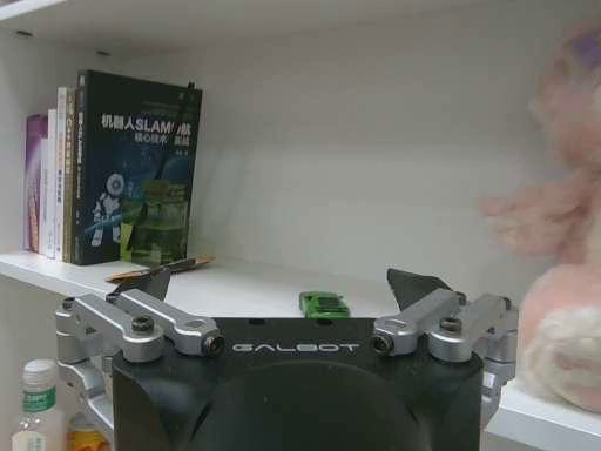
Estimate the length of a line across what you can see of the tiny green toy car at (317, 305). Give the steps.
Actual size ≈ 4.1 cm
Opposite edges: (299, 305), (346, 305)
Size in the image = 346 - 299 = 47 px
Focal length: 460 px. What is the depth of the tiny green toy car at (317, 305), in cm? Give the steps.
Depth = focal length * actual size / size in the image = 460 * 4.1 / 47 = 40.1 cm
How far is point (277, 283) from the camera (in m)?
0.545
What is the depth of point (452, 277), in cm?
50.5
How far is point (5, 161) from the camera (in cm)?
67.7
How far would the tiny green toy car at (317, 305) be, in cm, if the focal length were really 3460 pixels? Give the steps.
Depth = focal length * actual size / size in the image = 3460 * 4.1 / 47 = 301.8 cm
